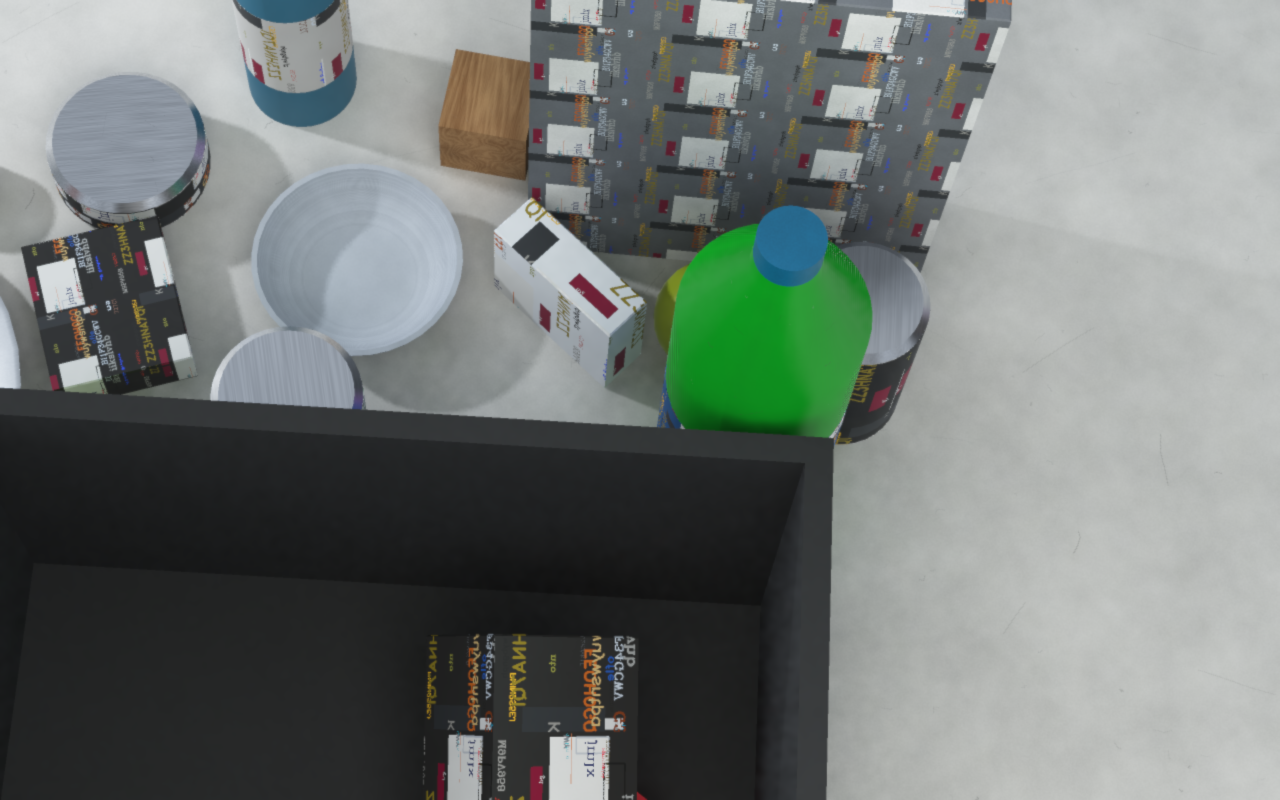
The bowl at 358,257 appears at a camera distance of 1.40 m.
The depth of the cube at 486,115 is 1.38 m.
Out of the bottle at 767,332 and point 1063,391, closest to the camera is the bottle at 767,332.
In this image, the depth of point 184,365 is roughly 1.35 m.
Weighing point 507,650 against the can at 128,150 for camera distance, the nearer is point 507,650.
Point 9,741 lies at roughly 1.29 m from the camera.
From the viewpoint of this photo, point 1192,19 is 1.48 m away.
